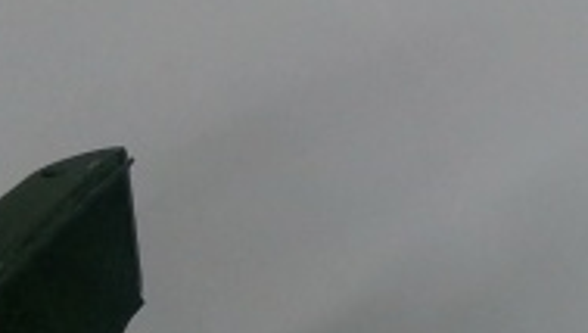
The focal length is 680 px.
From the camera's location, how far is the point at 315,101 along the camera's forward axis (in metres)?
0.176

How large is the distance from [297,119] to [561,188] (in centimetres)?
6.7

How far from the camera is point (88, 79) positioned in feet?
0.621

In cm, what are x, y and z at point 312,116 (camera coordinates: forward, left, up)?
(17.3, -0.5, 1.3)

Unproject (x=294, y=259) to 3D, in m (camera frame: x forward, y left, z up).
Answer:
(0.151, 0.000, -0.021)

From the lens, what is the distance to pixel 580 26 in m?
0.180

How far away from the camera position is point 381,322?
0.141 metres

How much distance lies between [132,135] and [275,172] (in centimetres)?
3.9

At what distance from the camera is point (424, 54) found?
0.181 meters

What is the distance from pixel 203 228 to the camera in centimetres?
15.9

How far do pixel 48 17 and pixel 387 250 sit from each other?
0.411 ft

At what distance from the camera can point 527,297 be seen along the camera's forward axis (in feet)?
0.457

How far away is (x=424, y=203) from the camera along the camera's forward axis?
0.509 feet

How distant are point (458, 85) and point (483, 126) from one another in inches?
0.57

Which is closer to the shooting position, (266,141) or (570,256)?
(570,256)

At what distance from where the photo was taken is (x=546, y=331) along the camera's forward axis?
0.135 meters

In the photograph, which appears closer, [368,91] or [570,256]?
[570,256]

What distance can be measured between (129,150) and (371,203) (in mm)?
63

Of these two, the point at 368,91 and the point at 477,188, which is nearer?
the point at 477,188

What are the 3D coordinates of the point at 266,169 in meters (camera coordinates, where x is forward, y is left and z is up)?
(0.166, 0.006, -0.001)

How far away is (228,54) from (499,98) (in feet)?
0.245
